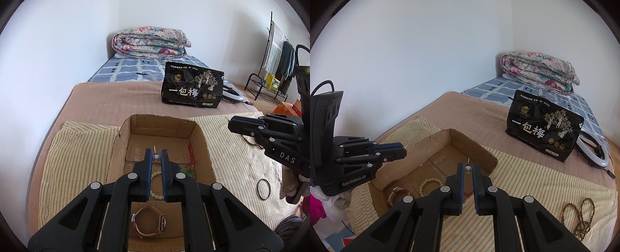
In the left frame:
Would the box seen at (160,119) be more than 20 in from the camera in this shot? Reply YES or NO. NO
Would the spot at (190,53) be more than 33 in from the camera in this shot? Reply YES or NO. YES
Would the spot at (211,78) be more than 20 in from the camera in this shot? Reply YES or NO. NO
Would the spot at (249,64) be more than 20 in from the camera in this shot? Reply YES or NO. YES
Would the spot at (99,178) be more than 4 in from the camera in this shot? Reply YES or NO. YES
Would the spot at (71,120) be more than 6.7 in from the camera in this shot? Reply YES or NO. YES
